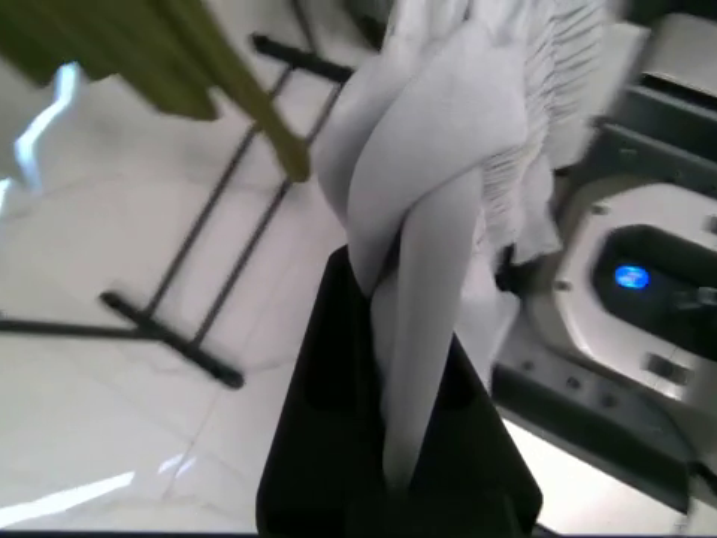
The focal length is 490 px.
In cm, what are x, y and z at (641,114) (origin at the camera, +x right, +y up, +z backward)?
(20.8, 11.4, -36.9)

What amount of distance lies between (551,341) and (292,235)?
2.674ft

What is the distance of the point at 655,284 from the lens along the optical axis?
0.362 metres

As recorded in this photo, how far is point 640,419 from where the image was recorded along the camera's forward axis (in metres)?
0.351

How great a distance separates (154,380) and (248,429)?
0.257 meters

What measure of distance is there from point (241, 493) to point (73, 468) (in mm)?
421

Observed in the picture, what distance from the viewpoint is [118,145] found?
4.046ft

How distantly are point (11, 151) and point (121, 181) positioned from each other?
0.315 metres

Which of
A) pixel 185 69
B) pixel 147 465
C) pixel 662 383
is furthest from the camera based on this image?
pixel 147 465

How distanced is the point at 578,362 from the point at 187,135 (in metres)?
1.115

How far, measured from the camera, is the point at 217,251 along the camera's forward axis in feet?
3.710

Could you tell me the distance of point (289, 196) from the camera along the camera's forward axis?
3.702 ft

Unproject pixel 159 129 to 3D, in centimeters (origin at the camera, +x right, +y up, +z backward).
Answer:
(-52.0, 36.4, -122.5)

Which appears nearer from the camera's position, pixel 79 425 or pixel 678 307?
pixel 678 307

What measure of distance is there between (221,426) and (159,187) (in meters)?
0.608

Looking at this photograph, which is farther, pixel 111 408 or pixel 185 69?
pixel 111 408

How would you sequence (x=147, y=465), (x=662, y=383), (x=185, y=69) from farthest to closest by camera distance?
(x=147, y=465) → (x=185, y=69) → (x=662, y=383)

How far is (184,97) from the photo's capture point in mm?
688

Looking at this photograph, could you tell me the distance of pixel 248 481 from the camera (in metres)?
1.019

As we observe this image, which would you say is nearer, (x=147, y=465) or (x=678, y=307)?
(x=678, y=307)

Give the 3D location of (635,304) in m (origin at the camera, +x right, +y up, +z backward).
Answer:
(0.196, -0.025, -0.356)

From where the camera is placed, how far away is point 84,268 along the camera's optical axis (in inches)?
46.50

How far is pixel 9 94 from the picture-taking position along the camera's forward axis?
1163mm
